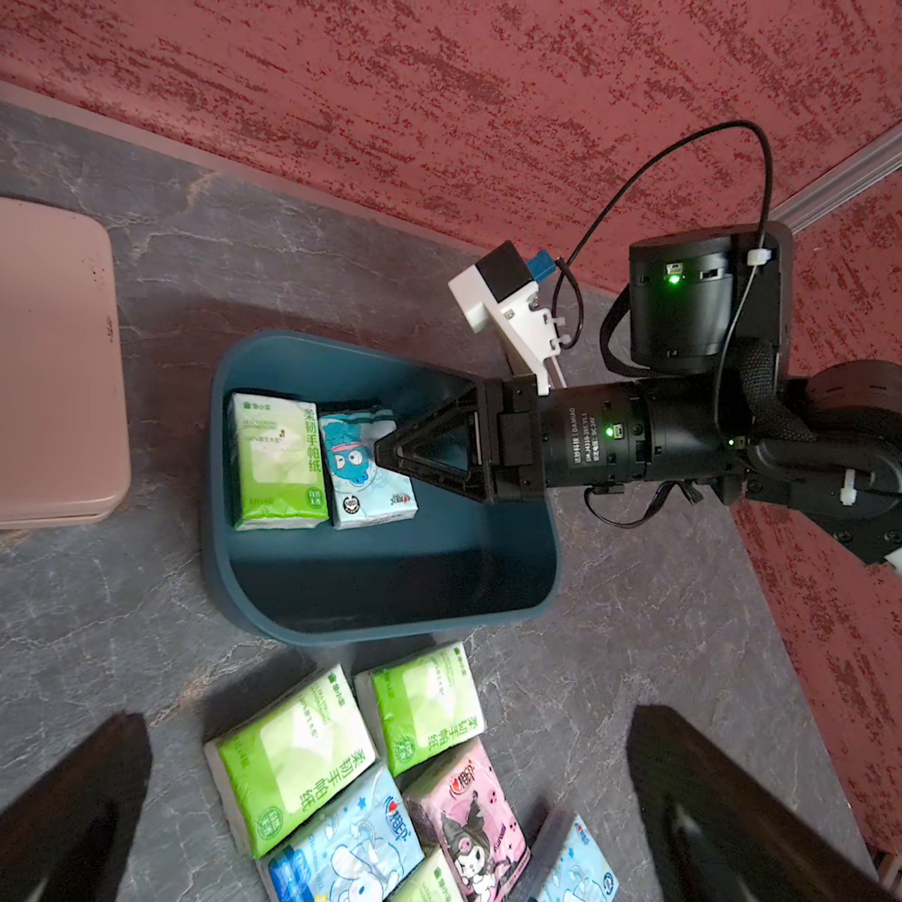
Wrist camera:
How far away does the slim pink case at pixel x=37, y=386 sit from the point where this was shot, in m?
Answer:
0.244 metres
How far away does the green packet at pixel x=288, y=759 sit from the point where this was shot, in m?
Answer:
0.248 metres
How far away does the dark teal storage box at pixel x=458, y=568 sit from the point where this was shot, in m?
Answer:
0.384 metres
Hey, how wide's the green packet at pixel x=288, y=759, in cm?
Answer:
5.3 centimetres
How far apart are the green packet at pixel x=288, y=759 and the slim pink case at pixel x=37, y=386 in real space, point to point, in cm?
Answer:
20.8 centimetres
